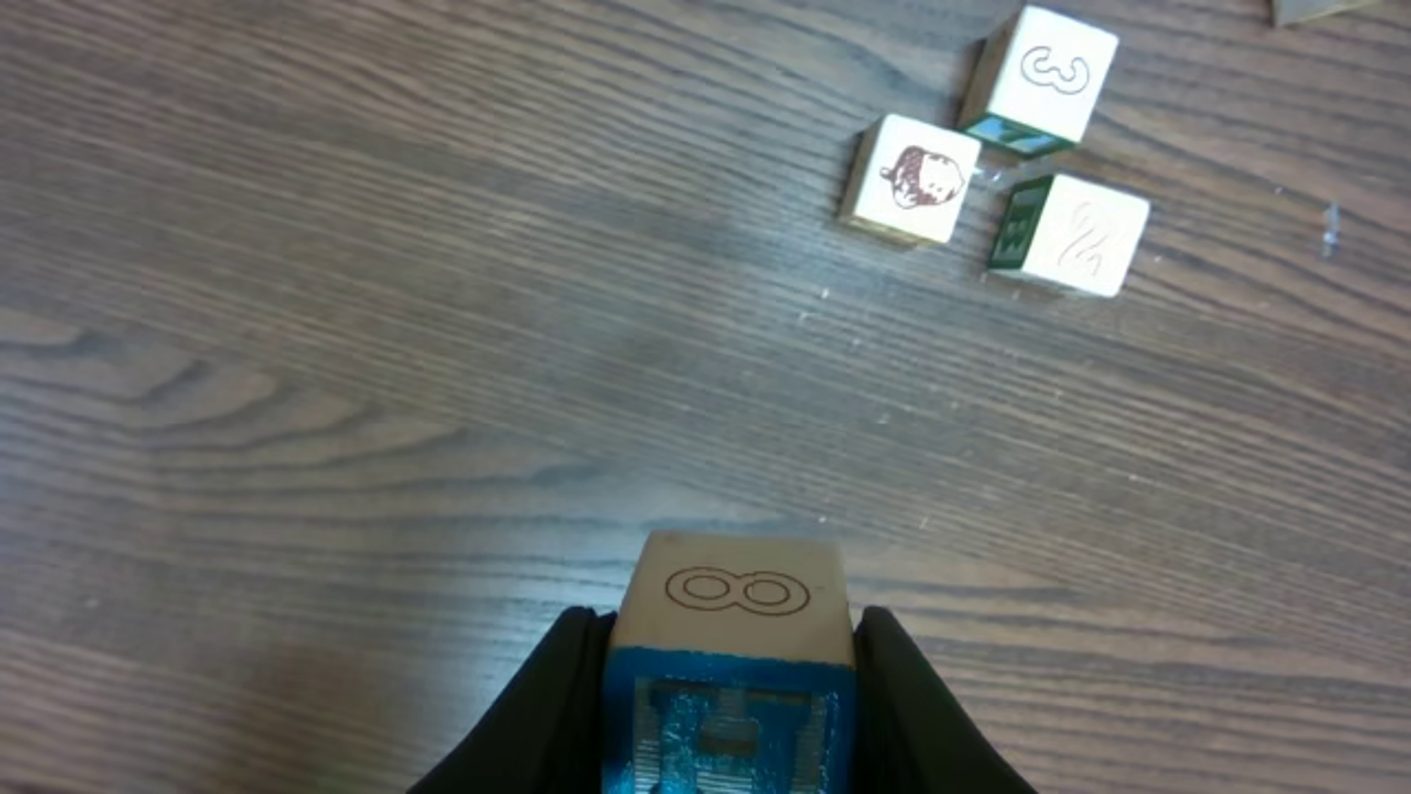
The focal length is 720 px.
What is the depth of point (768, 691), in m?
0.077
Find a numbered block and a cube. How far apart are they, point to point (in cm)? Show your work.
Numbered block: at (728, 673), depth: about 7.7 cm
Cube: at (1074, 221), depth: about 20.9 cm
Difference in the image plane: about 13.4 cm
Depth difference = 20.9 - 7.7 = 13.2 cm
Total distance = sqrt(difference in the image plane^2 + depth difference^2) = sqrt(13.4^2 + 13.2^2) = 18.8 cm
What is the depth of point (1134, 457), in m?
0.253
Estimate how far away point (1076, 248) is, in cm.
21.1
